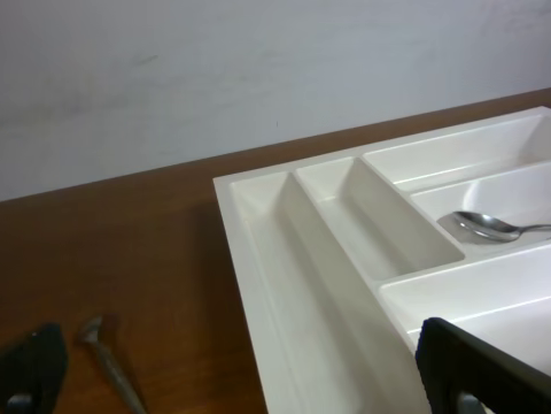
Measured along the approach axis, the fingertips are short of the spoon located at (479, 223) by 250 mm.
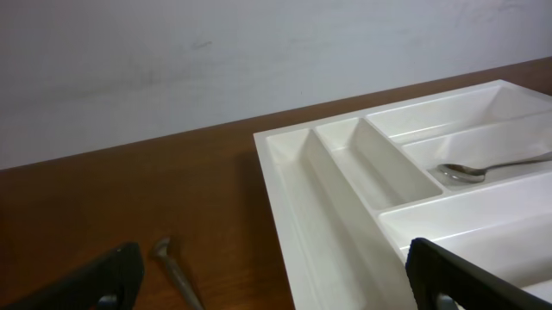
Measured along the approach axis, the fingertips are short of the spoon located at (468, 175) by 236 mm.
